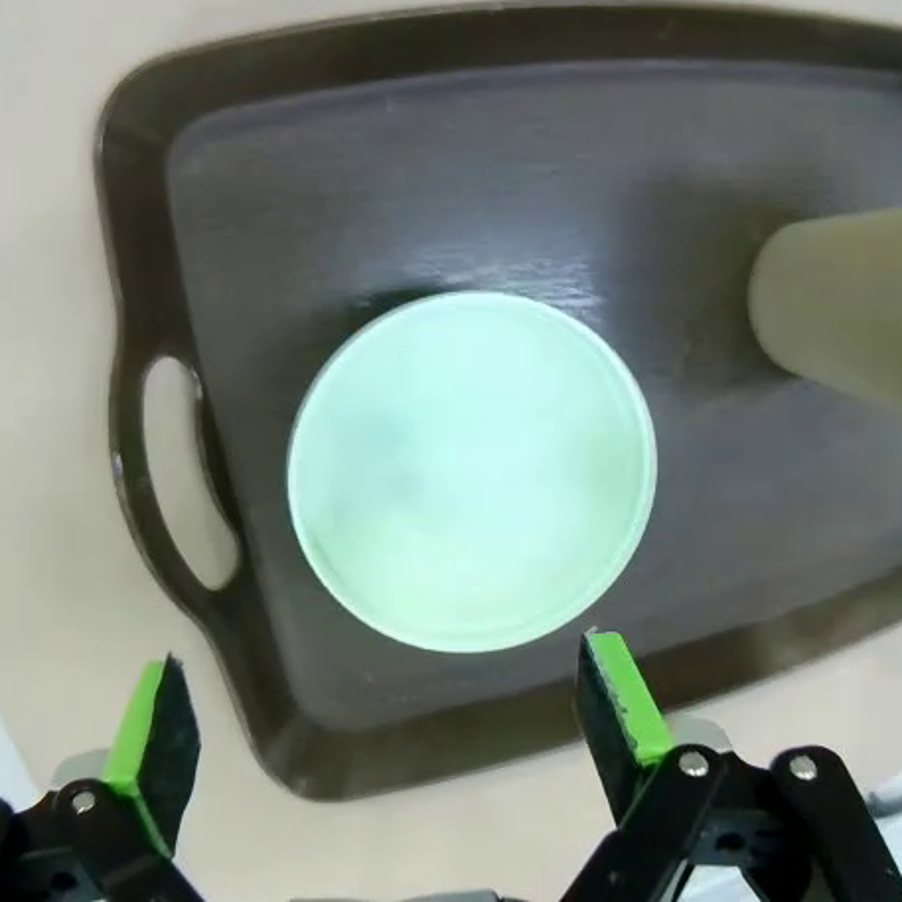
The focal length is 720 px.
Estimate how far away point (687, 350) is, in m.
0.27
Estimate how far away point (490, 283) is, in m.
0.26
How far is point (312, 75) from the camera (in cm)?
22.5
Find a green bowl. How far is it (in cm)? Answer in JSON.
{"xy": [470, 468], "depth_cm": 26.2}
